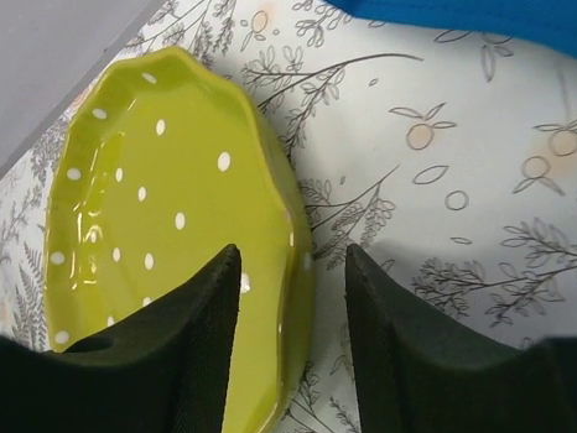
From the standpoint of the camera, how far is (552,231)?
4.74 inches

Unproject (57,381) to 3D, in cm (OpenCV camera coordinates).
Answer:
(-2.1, 1.5, 4.4)

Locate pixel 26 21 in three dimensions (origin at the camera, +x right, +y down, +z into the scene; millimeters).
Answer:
(-148, -110, 269)

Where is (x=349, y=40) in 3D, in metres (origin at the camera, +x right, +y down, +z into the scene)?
(0.021, -0.060, 0.163)

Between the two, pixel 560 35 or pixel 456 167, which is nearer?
pixel 560 35

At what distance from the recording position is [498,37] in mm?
129

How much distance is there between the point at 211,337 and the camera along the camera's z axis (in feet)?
0.323

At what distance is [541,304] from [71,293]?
0.245 meters

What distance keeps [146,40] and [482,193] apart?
0.644 feet

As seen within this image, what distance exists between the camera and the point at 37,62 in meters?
0.305

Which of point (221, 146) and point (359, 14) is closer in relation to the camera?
point (359, 14)

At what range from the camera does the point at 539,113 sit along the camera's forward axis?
12.2 centimetres

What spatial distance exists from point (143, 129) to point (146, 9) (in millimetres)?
73

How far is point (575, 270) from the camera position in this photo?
0.117 metres

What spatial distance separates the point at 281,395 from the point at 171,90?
5.43 inches

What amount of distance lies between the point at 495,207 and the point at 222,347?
0.262ft

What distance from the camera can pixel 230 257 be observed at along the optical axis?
0.438ft

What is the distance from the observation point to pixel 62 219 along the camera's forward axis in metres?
0.278

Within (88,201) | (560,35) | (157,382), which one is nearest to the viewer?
(157,382)

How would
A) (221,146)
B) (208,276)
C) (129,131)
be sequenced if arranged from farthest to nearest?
(129,131) → (221,146) → (208,276)

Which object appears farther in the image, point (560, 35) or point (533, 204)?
point (533, 204)

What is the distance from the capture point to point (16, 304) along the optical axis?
37.9 centimetres
